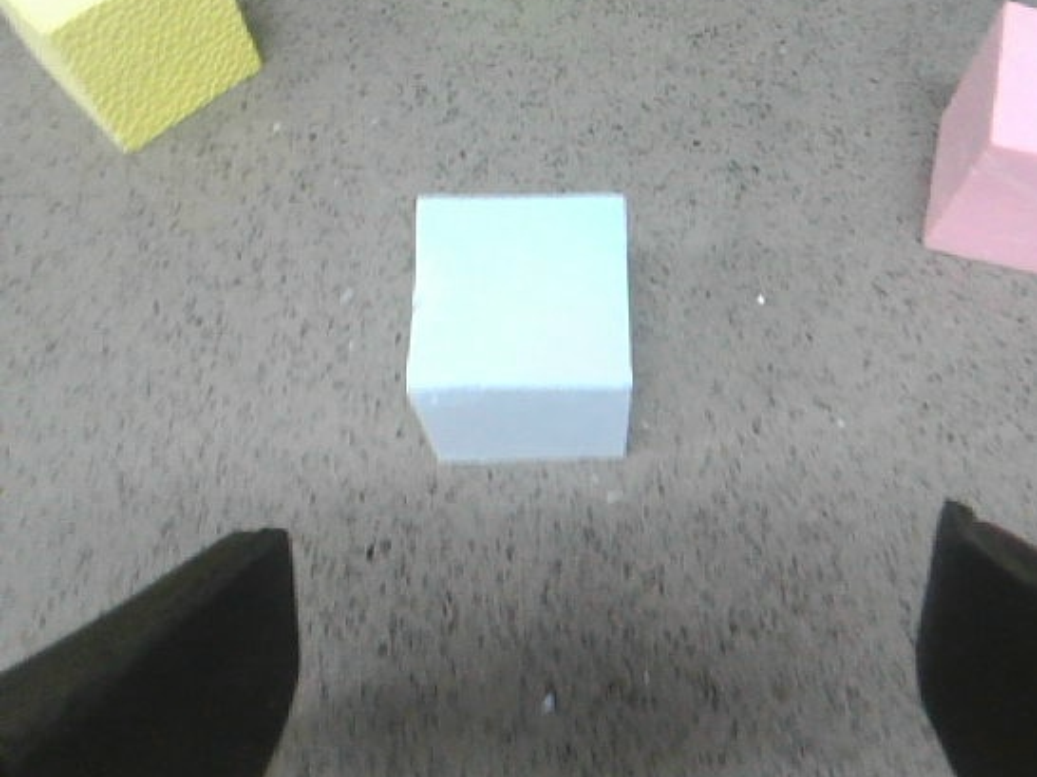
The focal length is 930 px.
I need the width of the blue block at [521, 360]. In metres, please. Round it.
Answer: ~0.06 m
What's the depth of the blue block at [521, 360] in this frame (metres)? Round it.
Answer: ~0.25 m
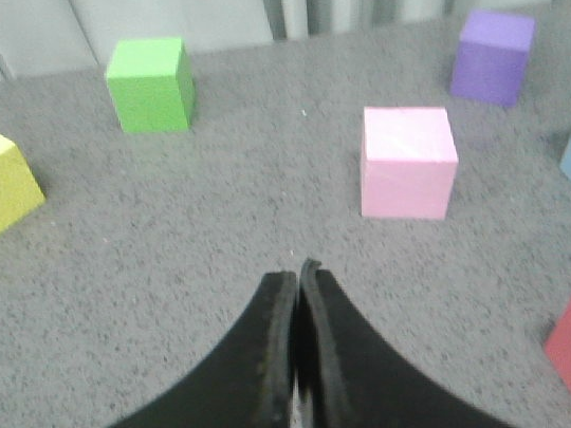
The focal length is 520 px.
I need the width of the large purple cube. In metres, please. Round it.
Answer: ~0.06 m
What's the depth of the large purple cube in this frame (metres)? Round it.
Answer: ~0.46 m
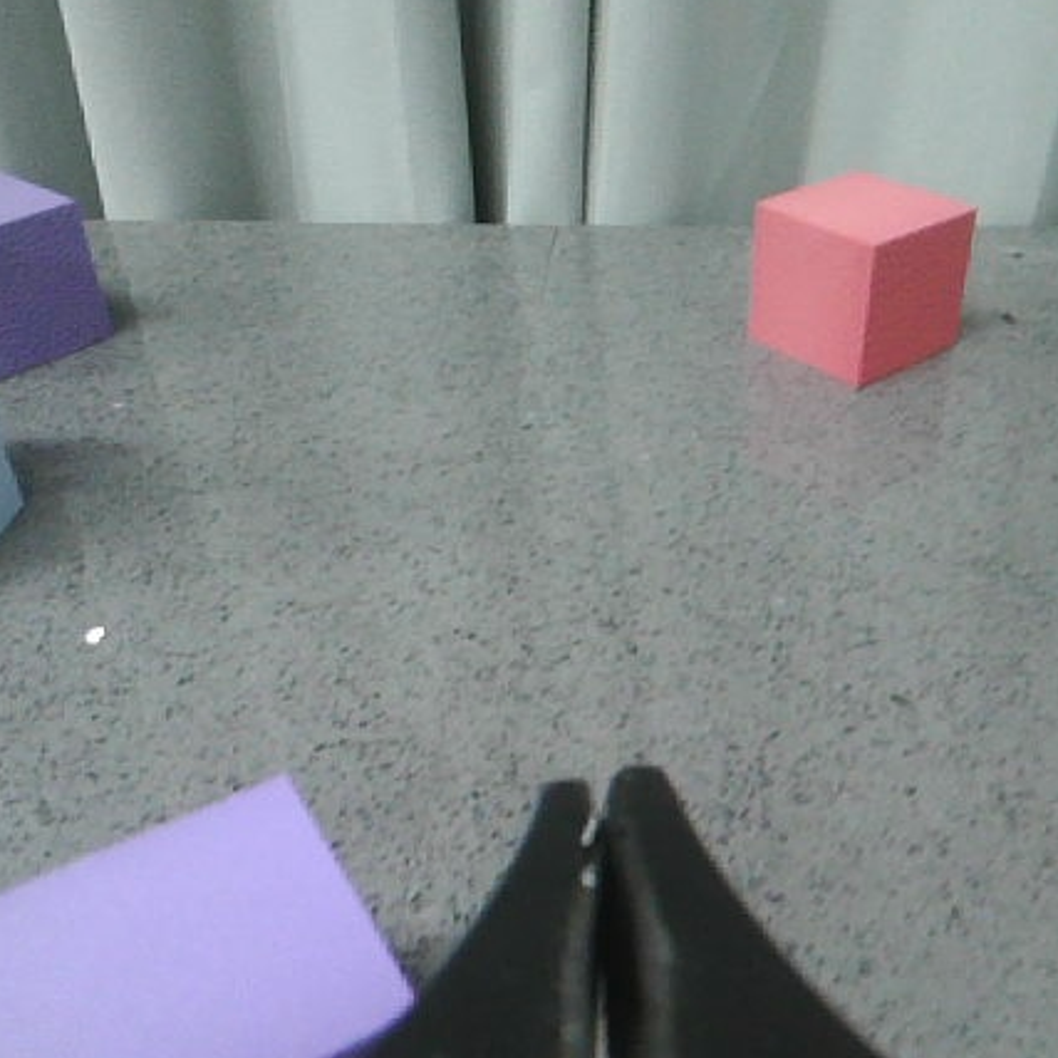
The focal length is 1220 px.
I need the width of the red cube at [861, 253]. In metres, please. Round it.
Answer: ~0.08 m
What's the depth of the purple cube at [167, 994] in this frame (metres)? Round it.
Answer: ~0.19 m
